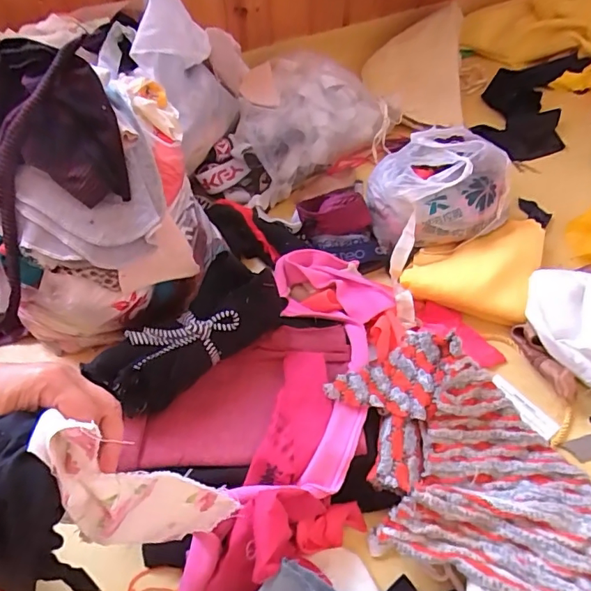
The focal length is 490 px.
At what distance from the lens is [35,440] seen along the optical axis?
302 millimetres

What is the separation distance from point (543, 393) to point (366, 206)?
355 mm

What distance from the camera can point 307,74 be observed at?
3.424 ft

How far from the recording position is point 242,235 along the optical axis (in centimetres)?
76.0

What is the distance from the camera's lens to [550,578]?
0.426 meters

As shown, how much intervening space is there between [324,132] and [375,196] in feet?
0.788

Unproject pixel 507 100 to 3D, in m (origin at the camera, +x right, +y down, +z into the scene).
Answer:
(0.456, -0.419, 1.048)

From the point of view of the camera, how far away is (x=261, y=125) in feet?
2.764

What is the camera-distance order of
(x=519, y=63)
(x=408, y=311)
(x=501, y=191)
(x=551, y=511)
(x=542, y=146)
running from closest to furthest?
(x=551, y=511)
(x=408, y=311)
(x=501, y=191)
(x=542, y=146)
(x=519, y=63)

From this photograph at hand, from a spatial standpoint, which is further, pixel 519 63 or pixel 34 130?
pixel 519 63

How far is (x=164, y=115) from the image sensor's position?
529 mm

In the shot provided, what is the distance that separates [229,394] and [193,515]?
0.140 metres

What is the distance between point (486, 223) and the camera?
2.312 feet

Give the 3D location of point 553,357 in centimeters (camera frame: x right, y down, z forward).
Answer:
(32.2, 7.7, 60.7)

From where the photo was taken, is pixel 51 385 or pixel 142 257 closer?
pixel 51 385

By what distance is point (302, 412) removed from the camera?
0.514 meters

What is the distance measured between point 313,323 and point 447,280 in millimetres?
194

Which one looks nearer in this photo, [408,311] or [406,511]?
[406,511]

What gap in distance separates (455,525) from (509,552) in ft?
0.162

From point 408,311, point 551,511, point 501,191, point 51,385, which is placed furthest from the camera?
point 501,191

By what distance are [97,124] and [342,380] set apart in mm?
353

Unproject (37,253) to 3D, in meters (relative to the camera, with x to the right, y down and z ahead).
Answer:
(-0.248, -0.040, 0.468)

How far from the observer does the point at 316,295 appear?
67.1cm
